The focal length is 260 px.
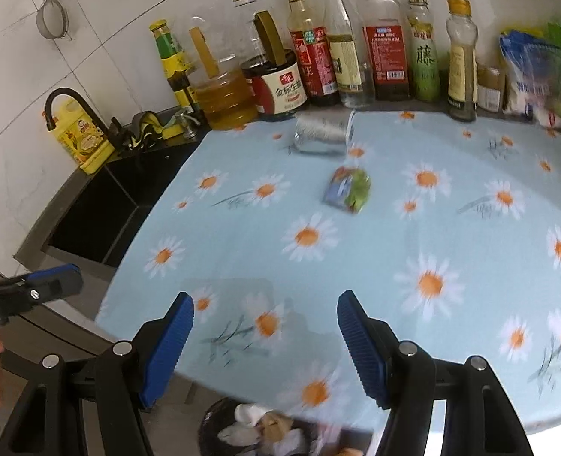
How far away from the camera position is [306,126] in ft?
1.073

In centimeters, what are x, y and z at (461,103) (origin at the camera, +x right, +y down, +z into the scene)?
(28.2, -19.0, 30.1)

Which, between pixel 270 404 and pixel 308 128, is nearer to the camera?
pixel 270 404

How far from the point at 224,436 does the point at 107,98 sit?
39.23 inches

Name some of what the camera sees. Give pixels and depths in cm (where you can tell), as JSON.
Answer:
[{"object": "black-lined trash bin", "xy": [261, 444], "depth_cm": 44.4}, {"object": "black tap", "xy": [97, 119], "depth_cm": 54.5}, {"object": "daisy-print counter cloth", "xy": [459, 247], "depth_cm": 21.4}, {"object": "crushed clear plastic bottle", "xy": [324, 134]}, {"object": "black sink", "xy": [111, 208], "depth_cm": 68.4}]

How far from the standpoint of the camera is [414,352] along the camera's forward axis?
0.234 feet

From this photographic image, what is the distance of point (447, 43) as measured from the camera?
0.296m

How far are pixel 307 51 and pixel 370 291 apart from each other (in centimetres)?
38.1

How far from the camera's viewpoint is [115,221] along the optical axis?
0.698 m

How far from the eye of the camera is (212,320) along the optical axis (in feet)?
0.796

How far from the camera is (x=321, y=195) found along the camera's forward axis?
0.308 metres

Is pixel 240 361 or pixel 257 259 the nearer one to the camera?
pixel 240 361

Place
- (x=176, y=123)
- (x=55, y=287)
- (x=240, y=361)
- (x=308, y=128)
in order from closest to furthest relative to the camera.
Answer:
(x=55, y=287)
(x=240, y=361)
(x=308, y=128)
(x=176, y=123)

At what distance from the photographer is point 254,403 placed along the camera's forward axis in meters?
0.182

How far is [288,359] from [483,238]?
0.730ft

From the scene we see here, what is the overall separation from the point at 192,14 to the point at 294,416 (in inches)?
25.83

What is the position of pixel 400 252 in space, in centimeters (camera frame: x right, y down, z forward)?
(11.5, 2.3, 23.2)

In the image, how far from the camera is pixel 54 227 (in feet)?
1.711
